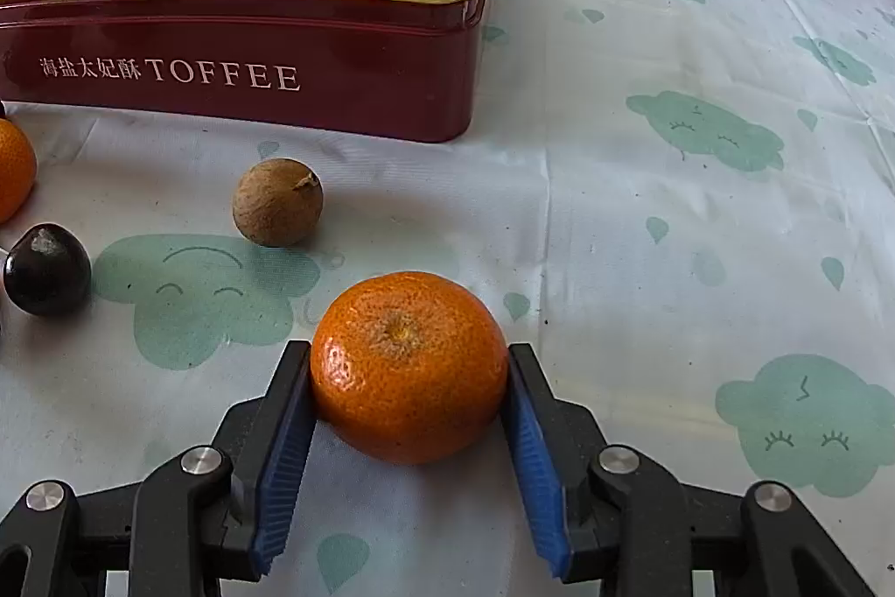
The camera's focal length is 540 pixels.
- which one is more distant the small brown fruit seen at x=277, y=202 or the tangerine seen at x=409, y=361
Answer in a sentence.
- Comparing the tangerine seen at x=409, y=361 and the small brown fruit seen at x=277, y=202, the more distant object is the small brown fruit.
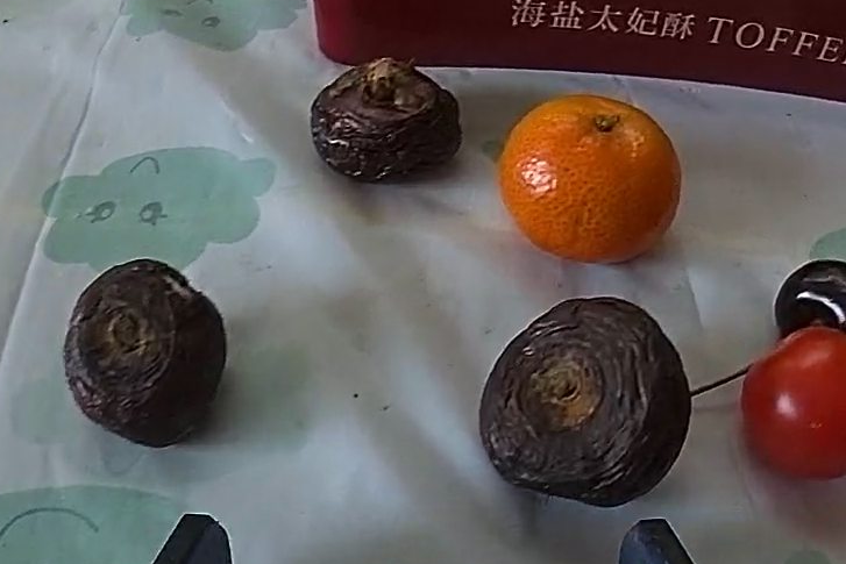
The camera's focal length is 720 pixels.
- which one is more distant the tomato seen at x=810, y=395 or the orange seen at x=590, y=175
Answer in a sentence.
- Comparing the orange seen at x=590, y=175 and the tomato seen at x=810, y=395, the more distant object is the orange.
